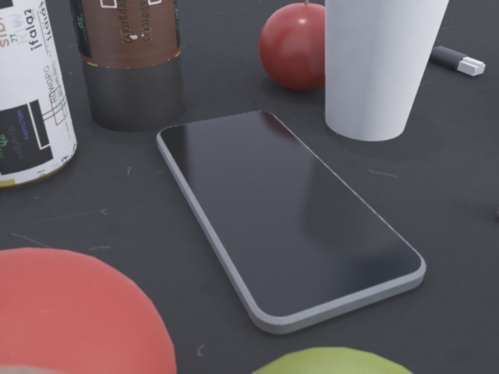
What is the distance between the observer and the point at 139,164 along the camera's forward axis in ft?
0.846

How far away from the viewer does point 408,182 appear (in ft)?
0.809

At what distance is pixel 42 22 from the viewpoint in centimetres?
21.7

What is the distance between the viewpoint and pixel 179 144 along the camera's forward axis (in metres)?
0.260

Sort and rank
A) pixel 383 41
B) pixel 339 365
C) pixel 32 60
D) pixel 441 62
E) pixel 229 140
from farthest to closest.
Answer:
pixel 441 62
pixel 229 140
pixel 383 41
pixel 32 60
pixel 339 365

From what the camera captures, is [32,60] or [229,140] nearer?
[32,60]

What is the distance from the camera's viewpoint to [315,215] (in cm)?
21.0

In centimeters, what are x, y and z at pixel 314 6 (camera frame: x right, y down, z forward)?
(4.3, -11.9, 31.5)

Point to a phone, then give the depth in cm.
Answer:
[284, 222], 20.6 cm

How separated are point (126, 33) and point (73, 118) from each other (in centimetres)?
7.7

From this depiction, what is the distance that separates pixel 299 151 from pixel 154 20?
105mm

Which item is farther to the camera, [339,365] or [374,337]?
[374,337]

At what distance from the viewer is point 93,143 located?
276 mm

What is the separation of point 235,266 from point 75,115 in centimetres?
17.8

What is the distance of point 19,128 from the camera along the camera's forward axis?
0.724 ft

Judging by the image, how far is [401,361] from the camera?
159 millimetres

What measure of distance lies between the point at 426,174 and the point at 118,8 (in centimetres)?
18.3

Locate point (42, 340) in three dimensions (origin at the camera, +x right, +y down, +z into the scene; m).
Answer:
(-0.039, 0.029, 0.089)
